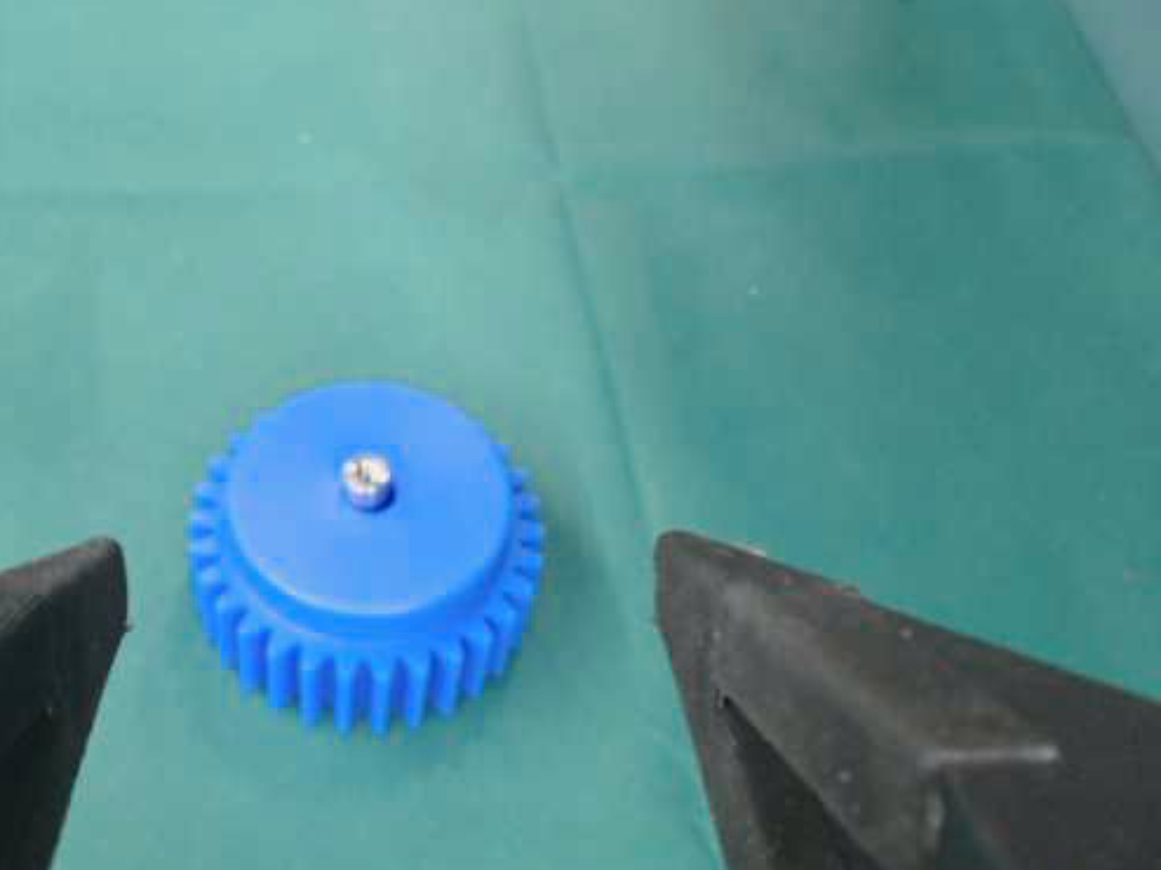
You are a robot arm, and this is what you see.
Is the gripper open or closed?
It's open
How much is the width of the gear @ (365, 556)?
9.1 cm
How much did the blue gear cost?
I can't tell the gear's price from the photo.
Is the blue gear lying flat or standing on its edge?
Lying flat
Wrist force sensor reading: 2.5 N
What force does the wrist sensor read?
The wrist force sensor reads 2.5 N.
